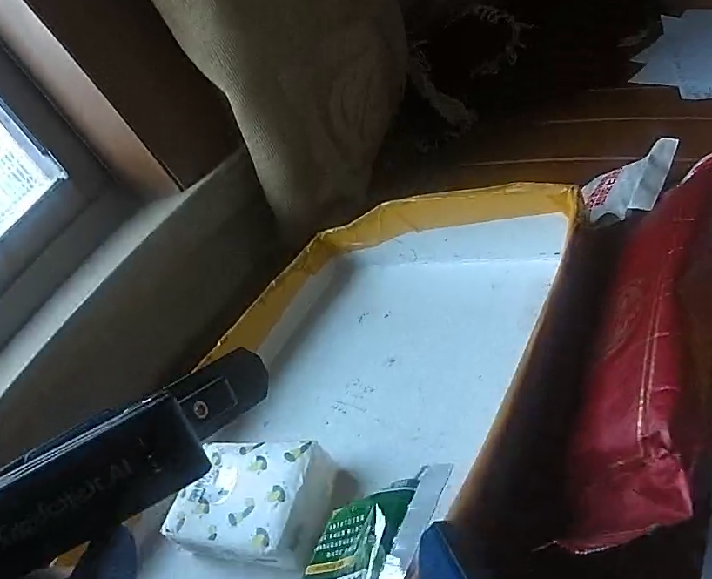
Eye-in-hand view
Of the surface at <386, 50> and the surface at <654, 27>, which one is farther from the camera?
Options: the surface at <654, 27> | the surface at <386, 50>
the surface at <654, 27>

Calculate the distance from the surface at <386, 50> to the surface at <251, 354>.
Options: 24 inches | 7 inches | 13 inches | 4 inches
13 inches

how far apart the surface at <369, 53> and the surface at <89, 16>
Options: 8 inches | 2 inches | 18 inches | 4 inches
8 inches

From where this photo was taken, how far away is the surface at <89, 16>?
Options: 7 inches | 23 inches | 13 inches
13 inches

